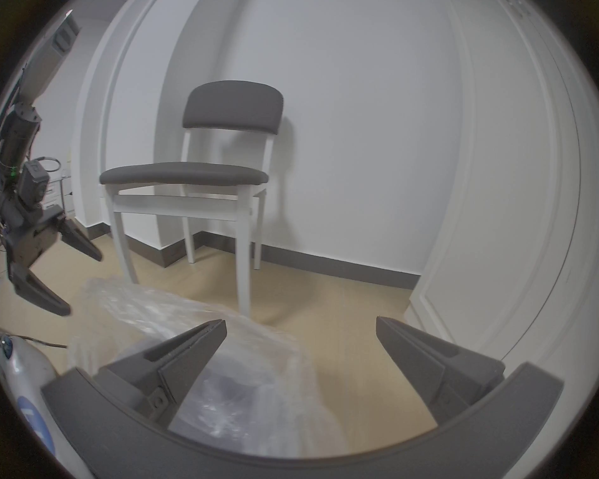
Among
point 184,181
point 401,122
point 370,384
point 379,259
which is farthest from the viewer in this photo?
point 379,259

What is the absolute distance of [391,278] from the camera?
747 millimetres

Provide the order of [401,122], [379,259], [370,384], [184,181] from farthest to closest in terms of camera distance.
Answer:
[379,259]
[401,122]
[370,384]
[184,181]

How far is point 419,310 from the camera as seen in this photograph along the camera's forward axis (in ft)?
1.489

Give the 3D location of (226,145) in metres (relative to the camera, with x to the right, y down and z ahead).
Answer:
(-0.346, -0.447, 0.668)

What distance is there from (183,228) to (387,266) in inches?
40.52

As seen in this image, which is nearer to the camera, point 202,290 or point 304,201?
point 202,290

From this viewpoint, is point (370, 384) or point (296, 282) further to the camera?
point (296, 282)

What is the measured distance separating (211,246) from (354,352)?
864mm

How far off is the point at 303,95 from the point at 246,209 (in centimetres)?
61.7

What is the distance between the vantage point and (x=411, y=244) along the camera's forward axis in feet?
2.217

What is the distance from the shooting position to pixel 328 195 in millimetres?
678

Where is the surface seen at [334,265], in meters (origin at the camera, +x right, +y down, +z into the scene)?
(0.170, 0.128, 0.780)

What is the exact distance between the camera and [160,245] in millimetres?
587

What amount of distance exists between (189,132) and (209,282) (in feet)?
2.019

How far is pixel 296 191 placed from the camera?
0.697 metres

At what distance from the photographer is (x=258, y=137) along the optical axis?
2.093 feet

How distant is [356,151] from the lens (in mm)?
593

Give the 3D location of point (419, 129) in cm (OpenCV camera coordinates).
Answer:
(50.2, -45.9, 50.1)

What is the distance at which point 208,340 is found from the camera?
67 millimetres

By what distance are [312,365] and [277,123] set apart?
0.783m

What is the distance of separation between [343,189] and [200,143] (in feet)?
2.418

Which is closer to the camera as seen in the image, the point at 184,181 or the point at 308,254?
the point at 184,181
